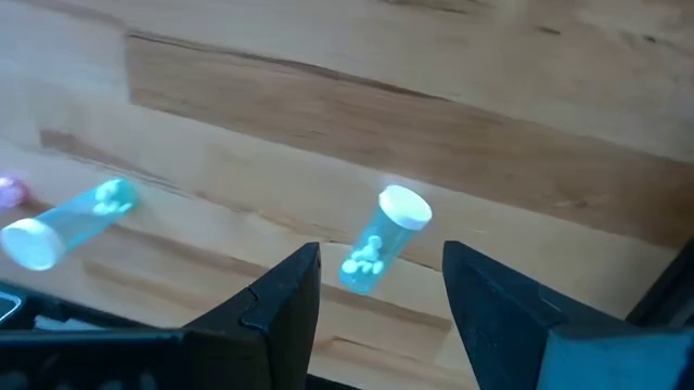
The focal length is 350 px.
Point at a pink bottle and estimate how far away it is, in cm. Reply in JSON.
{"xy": [13, 190], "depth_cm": 23.2}
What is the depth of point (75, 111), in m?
0.202
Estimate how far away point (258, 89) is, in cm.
17.8
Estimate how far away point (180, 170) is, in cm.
20.8
